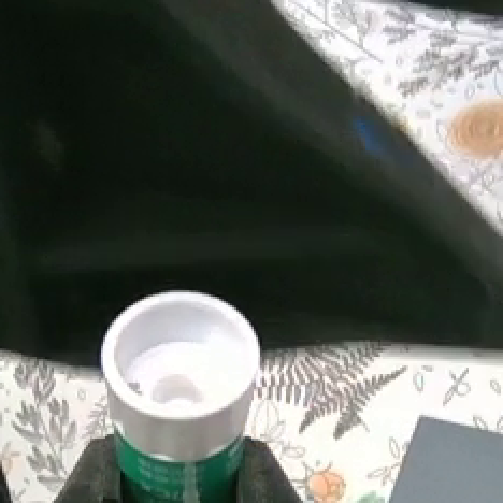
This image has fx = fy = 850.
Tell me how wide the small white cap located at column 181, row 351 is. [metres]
0.019 m
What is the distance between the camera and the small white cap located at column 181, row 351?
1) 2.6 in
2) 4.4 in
2
